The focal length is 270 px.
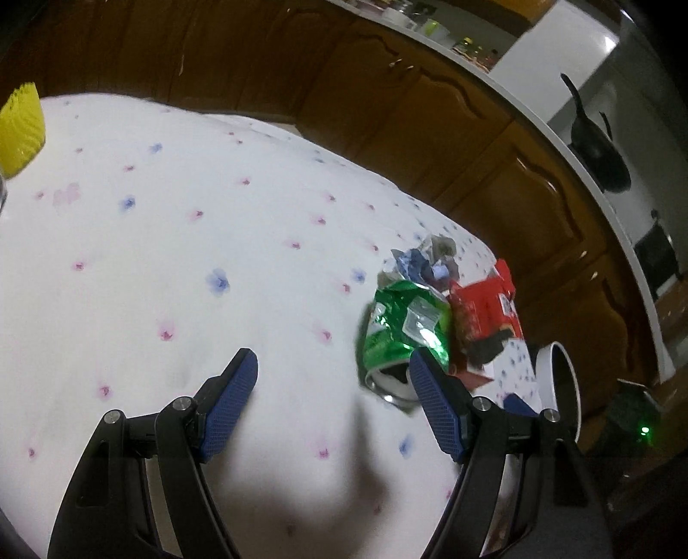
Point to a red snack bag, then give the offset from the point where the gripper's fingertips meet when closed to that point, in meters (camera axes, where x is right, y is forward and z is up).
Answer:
[481,314], offset (0.102, 0.029, 0.014)

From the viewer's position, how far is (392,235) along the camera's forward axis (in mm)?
272

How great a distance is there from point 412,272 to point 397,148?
84.1 centimetres

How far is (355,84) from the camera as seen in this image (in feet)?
2.992

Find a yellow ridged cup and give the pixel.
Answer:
(19,129)

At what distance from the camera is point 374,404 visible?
0.540ft

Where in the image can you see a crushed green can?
(402, 330)

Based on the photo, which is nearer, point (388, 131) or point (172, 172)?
point (172, 172)

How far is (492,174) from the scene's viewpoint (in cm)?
63.8

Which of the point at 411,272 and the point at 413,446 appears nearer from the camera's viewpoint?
the point at 413,446

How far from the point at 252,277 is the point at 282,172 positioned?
125 mm

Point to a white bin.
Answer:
(559, 388)

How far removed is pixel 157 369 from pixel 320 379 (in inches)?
3.83

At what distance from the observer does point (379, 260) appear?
0.242 m

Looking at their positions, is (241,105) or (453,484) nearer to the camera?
(453,484)

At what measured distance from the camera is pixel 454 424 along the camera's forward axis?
0.228ft

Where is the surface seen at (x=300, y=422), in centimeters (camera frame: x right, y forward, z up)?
(-1.8, 13.7, -8.0)

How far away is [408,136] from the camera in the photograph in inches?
32.41

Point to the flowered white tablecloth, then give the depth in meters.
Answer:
[173, 258], 0.148 meters

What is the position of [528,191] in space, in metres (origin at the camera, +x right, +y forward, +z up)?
(0.554, 0.566, 0.257)

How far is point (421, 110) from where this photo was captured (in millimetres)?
747

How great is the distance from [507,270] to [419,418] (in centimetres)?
13.9
